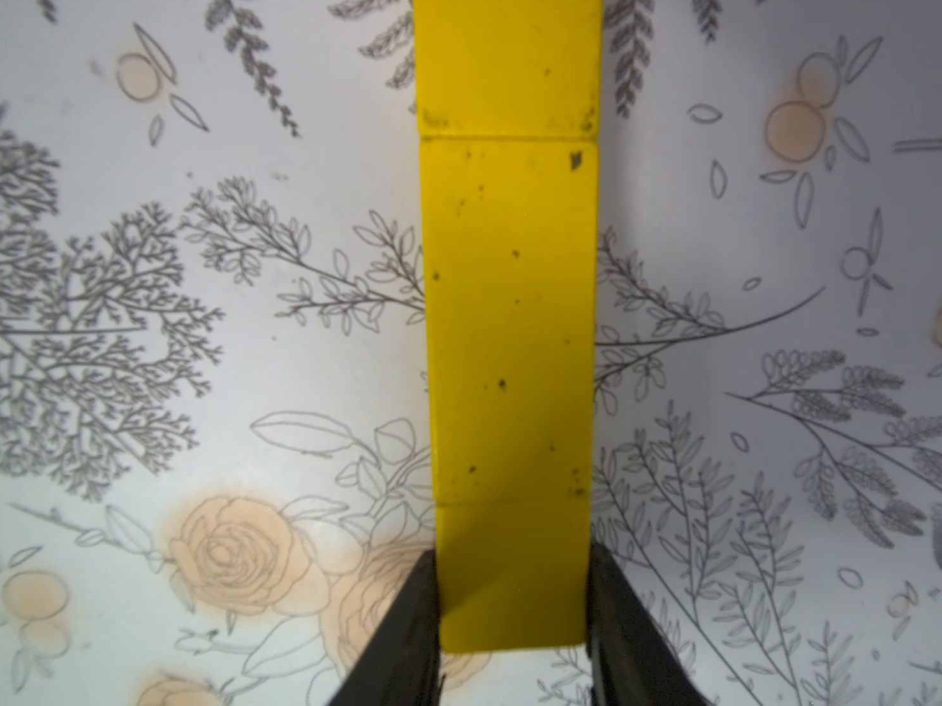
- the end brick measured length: 3.5 inches
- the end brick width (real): 1.2 inches
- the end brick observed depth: 3.0 inches
